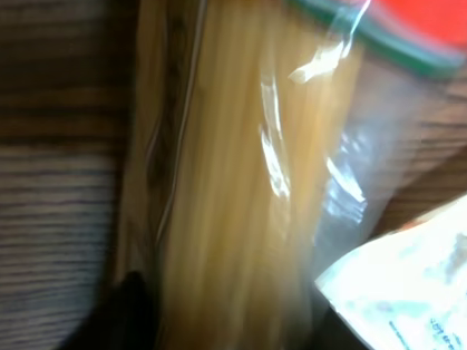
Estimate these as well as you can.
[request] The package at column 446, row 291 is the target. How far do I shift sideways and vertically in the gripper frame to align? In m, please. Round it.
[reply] Go 0.11 m to the right and 0.05 m down.
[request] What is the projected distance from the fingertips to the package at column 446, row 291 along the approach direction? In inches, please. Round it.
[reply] 2 in from the fingertips.
